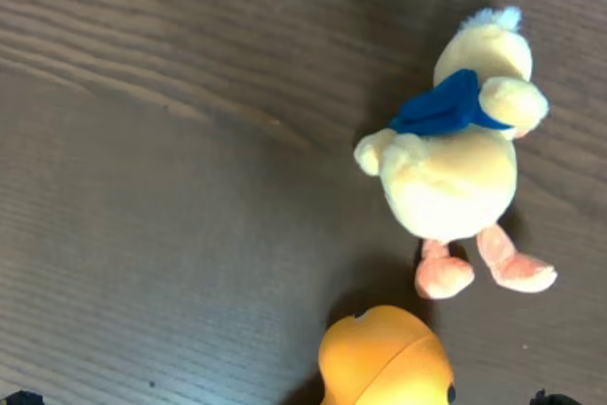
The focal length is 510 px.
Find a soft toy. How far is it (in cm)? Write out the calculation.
Location: (442, 161)
Edges: (357, 159), (513, 150)
Size in pixels = √((513 − 357)² + (159 − 150)²) = 156 px
Real size ≈ 8.0 cm
Distance from the camera = focal length × real size / size in pixels = 510 × 8.0 / 156 = 26.2 cm
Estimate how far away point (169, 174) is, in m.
0.300
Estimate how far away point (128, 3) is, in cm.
30.8
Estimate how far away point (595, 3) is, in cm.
30.8
